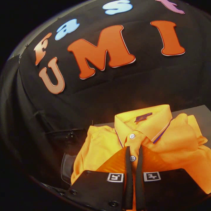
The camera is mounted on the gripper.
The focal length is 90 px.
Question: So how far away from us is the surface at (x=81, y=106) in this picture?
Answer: 30.5 inches.

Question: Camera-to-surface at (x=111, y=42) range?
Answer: 17.3 inches.

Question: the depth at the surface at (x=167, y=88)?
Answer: 20.0 inches.

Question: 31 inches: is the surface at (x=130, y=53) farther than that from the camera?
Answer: No.

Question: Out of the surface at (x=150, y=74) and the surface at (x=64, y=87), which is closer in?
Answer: The surface at (x=150, y=74).

